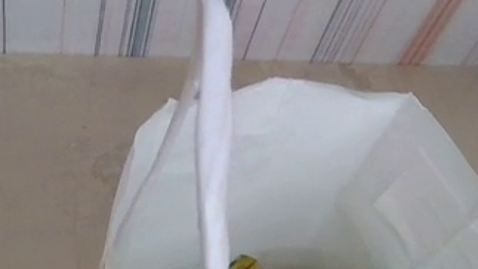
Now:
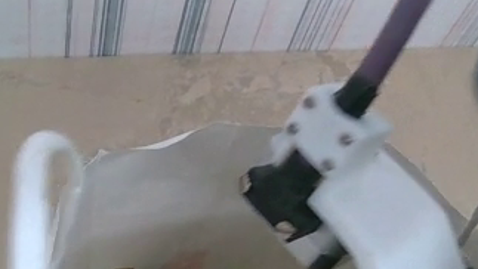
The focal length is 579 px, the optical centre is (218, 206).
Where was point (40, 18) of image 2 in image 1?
[74, 14]
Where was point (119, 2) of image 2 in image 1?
[150, 3]
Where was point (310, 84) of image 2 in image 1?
hidden
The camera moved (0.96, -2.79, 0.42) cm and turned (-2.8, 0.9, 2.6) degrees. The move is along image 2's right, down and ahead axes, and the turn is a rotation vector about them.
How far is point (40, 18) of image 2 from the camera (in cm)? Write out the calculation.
Match in image 1: (74, 14)
Lens distortion: small
Corrected for the turn = (74, 14) rotated by (2.8, -0.9, -2.6) degrees = (52, -12)
Disparity in y = -12 − 18 = -30 px
Pixels from centre = -12 − 206 = -218 px
Depth = (focal length × move down − pixels from centre × move ahead) / disparity = (579 × (-2.79) − (-218) × 0.42) / (-30) = (-1615.41 − (-91.56)) / (-30) = -1523.85 / (-30) = 50.8 cm
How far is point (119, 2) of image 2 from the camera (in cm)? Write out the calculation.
Match in image 1: (150, 3)
Lens distortion: small
Corrected for the turn = (150, 3) rotated by (2.8, -0.9, -2.6) degrees = (129, -26)
Disparity in y = -26 − 2 = -28 px
Pixels from centre = -26 − 206 = -232 px
Depth = (focal length × move down − pixels from centre × move ahead) / disparity = (579 × (-2.79) − (-232) × 0.42) / (-28) = (-1615.41 − (-97.44)) / (-28) = -1517.97 / (-28) = 54.2 cm
